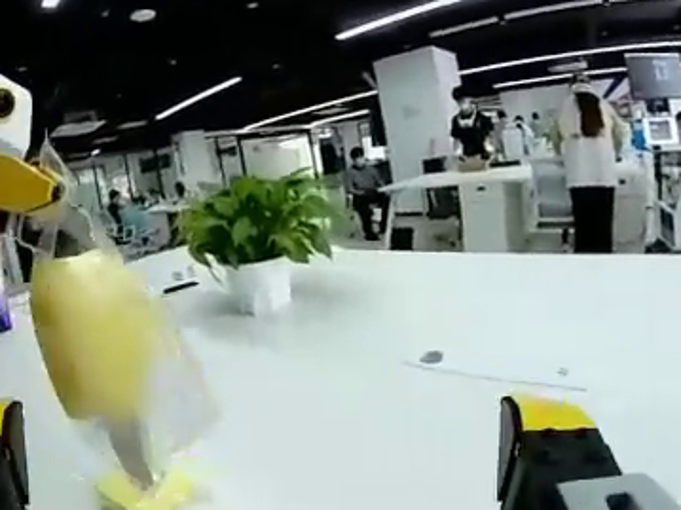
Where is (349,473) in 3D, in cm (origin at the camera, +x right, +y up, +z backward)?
(2.0, -23.9, -39.5)

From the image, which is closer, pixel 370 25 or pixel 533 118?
pixel 370 25

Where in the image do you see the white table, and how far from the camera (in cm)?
(566, 351), 57.3 cm

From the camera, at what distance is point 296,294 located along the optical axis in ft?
3.43

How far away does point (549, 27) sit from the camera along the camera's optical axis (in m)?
4.32

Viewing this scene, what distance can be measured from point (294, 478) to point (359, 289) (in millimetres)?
674

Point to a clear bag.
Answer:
[118,368]

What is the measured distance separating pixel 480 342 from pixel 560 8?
4979 mm

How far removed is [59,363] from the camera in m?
0.12

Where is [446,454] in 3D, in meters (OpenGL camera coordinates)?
(0.129, -0.224, -0.405)

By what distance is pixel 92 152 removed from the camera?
4914mm

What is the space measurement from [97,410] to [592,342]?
2.312 ft

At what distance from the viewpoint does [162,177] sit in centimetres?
546.0

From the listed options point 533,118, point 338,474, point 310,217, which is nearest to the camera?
point 338,474

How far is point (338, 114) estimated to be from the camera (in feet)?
19.13

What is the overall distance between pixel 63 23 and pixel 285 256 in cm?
342.9

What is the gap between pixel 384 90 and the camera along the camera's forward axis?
5.36 m

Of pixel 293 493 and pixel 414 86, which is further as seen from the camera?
pixel 414 86

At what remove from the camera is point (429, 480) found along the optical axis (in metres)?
0.37
